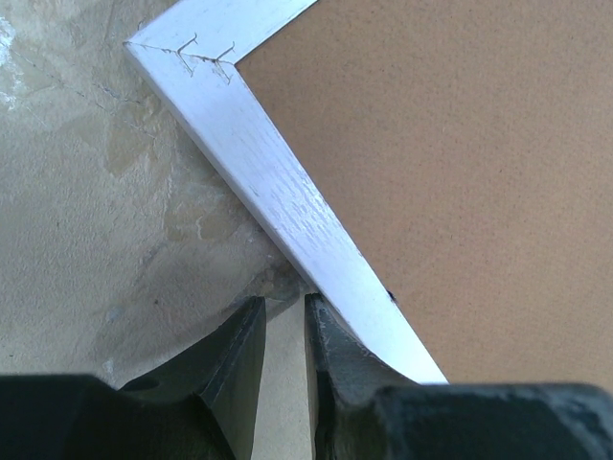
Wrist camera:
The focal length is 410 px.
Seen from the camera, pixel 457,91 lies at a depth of 148 mm.
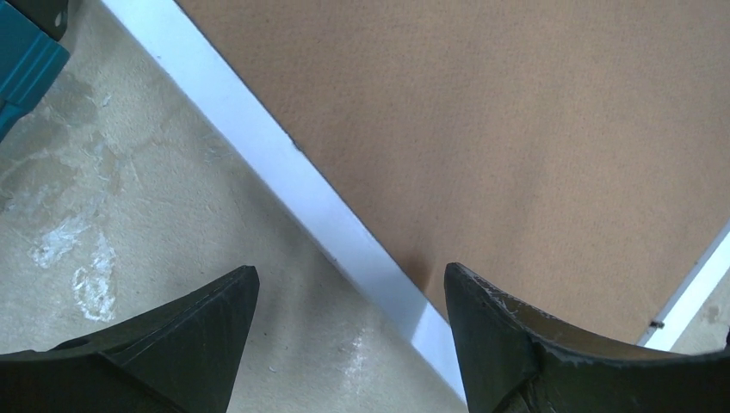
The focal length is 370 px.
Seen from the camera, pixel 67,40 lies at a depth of 133 mm.
